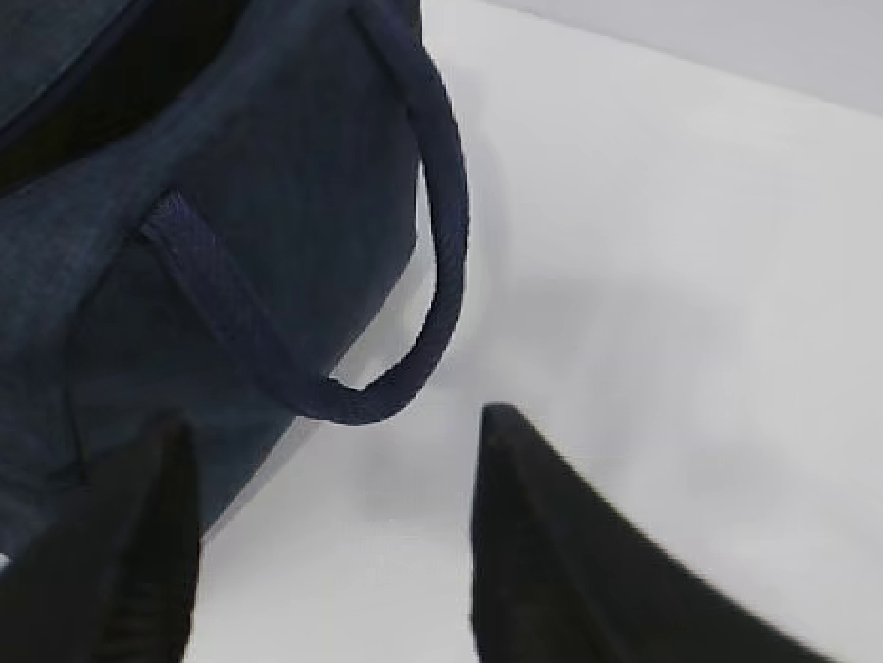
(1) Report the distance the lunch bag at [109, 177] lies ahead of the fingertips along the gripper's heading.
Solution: approx. 141 mm
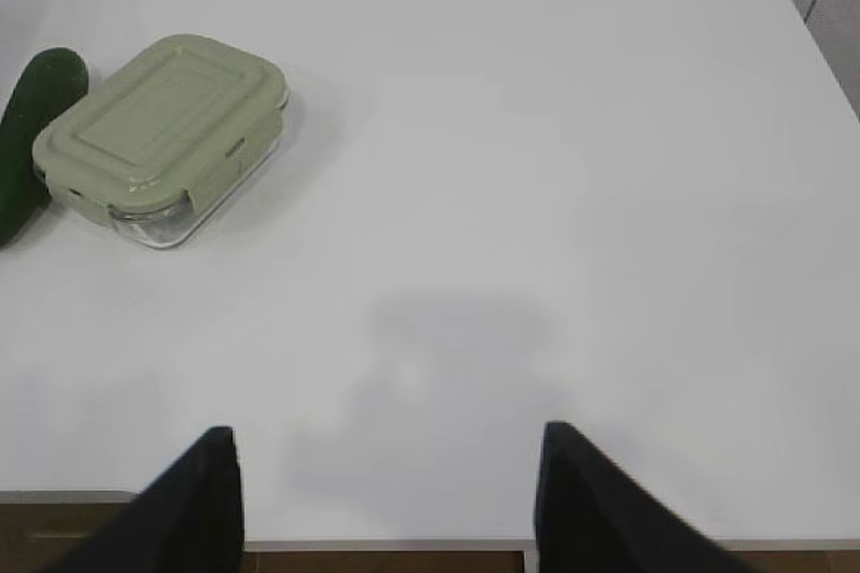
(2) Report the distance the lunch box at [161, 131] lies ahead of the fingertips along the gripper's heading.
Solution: approx. 323 mm
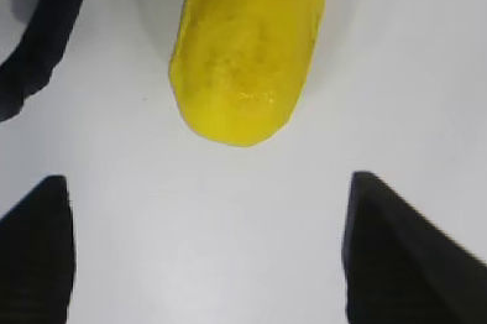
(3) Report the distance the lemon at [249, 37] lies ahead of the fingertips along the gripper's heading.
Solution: approx. 85 mm
